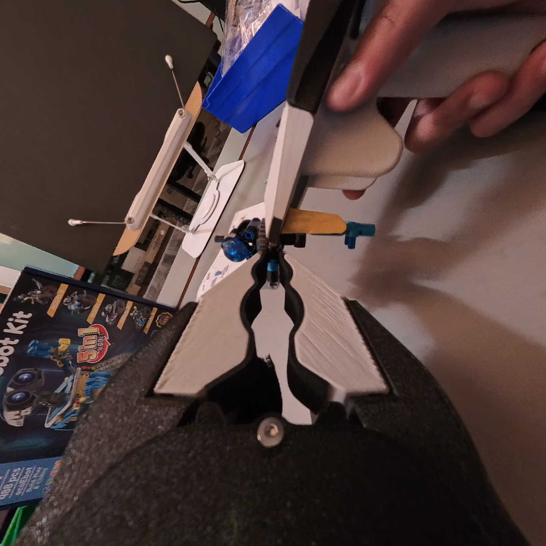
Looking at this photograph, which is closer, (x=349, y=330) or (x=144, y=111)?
(x=349, y=330)

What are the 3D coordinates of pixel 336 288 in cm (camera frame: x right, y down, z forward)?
(5.4, 1.3, 20.2)

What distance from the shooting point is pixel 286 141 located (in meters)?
0.113

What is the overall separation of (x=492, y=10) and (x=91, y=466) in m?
0.202

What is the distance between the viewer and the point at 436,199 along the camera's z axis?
0.545 feet

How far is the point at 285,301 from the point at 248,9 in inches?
22.47

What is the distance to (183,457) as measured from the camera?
0.047m

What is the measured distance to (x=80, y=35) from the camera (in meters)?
0.362

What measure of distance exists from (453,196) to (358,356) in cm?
14.8

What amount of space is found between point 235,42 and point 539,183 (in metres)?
0.567

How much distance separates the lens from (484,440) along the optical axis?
10.7 cm

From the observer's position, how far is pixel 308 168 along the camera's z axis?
0.122 meters

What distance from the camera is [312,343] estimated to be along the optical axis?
7.6cm

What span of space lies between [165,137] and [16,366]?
386 millimetres

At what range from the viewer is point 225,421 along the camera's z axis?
0.056 meters

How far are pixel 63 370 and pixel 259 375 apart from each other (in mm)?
328

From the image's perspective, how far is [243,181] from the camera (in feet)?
1.495

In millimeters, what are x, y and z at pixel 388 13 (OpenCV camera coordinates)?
(43, -97, 91)

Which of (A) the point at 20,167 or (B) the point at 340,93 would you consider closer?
(B) the point at 340,93

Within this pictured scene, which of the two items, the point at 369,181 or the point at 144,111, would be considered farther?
the point at 144,111

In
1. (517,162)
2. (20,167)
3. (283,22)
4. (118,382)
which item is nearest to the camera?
(118,382)

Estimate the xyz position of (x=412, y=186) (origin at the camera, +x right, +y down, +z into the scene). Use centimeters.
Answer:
(10.8, -6.6, 18.4)

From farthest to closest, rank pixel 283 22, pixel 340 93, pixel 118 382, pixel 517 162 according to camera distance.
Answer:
pixel 283 22 > pixel 517 162 > pixel 340 93 > pixel 118 382
